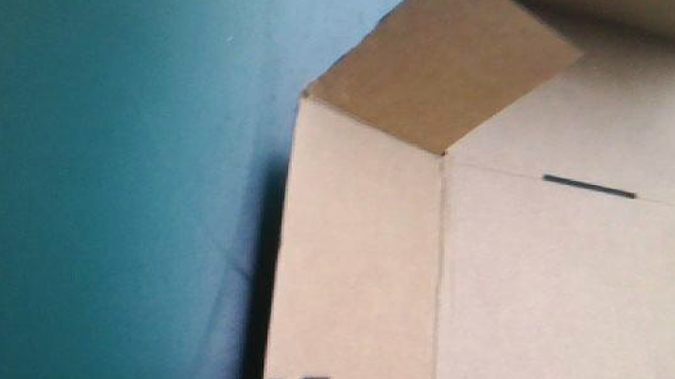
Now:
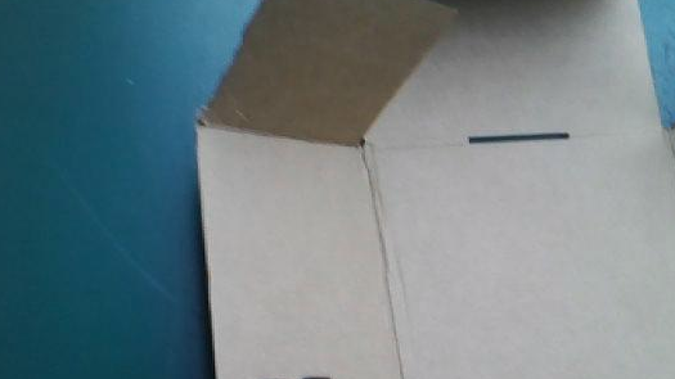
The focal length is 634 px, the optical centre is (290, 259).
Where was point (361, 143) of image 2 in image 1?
[443, 153]
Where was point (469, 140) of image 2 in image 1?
[544, 177]
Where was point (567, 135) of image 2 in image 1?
[634, 195]
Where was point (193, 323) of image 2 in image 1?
[249, 285]
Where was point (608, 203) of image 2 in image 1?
[659, 268]
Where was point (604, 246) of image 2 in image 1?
[647, 307]
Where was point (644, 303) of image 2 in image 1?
[672, 370]
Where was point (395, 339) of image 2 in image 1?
[435, 347]
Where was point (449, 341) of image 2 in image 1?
[485, 361]
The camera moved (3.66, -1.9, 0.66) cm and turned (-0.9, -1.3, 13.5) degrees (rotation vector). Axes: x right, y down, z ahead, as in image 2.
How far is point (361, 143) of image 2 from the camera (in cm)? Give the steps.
Match in image 1: (443, 153)
Lens distortion: small
Corrected for the turn = (443, 153) rotated by (0.9, 1.3, -13.5) degrees = (428, 107)
Shift in x = 428 − 361 = 67 px
Pixels from centre = 428 − 290 = 138 px
Depth = (focal length × move right − pixels from centre × move ahead) / shift = (634 × 3.66 − 138 × 0.66) / 67 = (2320.44 − 91.08) / 67 = 2229.36 / 67 = 33.3 cm
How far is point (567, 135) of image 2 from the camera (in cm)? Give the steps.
Match in image 1: (634, 195)
Lens distortion: small
Corrected for the turn = (634, 195) rotated by (0.9, 1.3, -13.5) degrees = (628, 103)
Shift in x = 628 − 567 = 61 px
Pixels from centre = 628 − 290 = 338 px
Depth = (focal length × move right − pixels from centre × move ahead) / shift = (634 × 3.66 − 338 × 0.66) / 61 = (2320.44 − 223.08) / 61 = 2097.36 / 61 = 34.4 cm
